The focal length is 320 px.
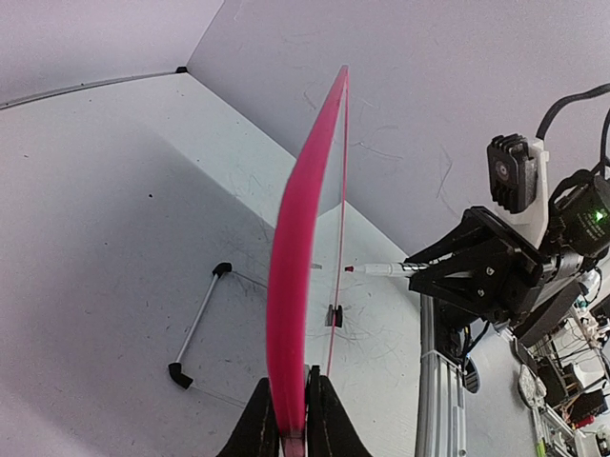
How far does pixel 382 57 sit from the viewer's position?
23.01 inches

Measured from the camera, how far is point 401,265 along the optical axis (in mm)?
229

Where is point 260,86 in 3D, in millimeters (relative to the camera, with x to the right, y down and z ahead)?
(-81, -306, 682)

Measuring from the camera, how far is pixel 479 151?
599 mm

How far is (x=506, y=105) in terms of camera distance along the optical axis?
54.1 cm

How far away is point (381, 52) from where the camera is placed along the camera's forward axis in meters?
0.581

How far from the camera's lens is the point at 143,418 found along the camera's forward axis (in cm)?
20.9

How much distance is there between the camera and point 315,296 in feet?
1.429

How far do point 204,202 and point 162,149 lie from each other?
4.34 inches

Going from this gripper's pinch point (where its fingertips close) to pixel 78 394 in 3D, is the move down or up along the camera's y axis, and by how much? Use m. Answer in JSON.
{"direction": "down", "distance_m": 0.082}

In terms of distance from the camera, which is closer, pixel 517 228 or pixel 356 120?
pixel 517 228

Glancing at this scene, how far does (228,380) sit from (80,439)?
150mm

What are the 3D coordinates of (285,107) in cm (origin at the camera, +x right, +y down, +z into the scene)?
(-2.5, -25.5, 68.7)

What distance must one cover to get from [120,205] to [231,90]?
0.470 metres

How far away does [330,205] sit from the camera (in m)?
0.646

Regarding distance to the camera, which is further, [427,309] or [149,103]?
[427,309]

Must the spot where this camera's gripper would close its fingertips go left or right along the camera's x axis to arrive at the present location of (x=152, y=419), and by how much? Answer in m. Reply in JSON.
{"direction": "left", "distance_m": 0.118}

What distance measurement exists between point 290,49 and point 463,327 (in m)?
0.672

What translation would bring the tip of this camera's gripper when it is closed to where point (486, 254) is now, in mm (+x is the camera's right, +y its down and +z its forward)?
(141, -28, 119)

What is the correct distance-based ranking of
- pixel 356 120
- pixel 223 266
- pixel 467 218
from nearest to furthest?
pixel 467 218
pixel 223 266
pixel 356 120

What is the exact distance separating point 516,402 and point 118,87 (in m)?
1.085

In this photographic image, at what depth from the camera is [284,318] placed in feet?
0.169

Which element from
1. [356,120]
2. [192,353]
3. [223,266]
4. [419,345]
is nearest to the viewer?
[192,353]

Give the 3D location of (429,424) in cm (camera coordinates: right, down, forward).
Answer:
(18.8, 28.6, 37.3)

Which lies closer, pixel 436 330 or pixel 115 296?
pixel 115 296

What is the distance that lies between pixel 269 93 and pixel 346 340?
0.538 meters

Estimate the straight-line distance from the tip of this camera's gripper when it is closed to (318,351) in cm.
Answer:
29.7
